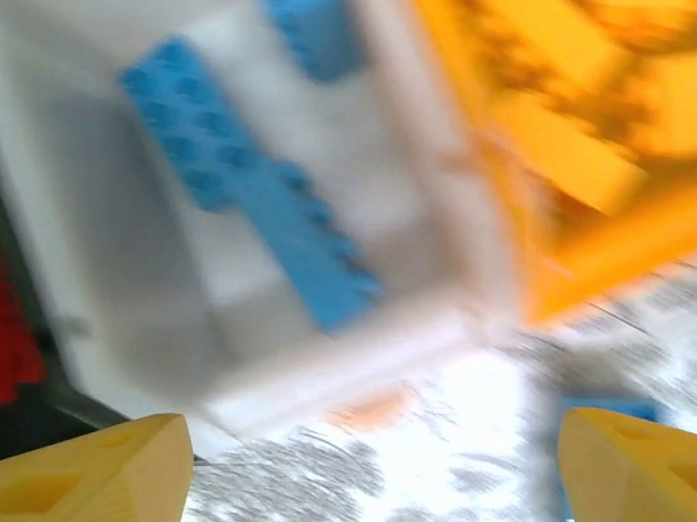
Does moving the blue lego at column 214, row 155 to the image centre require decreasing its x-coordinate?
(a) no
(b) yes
(a)
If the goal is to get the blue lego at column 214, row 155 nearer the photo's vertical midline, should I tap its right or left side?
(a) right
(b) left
(b)
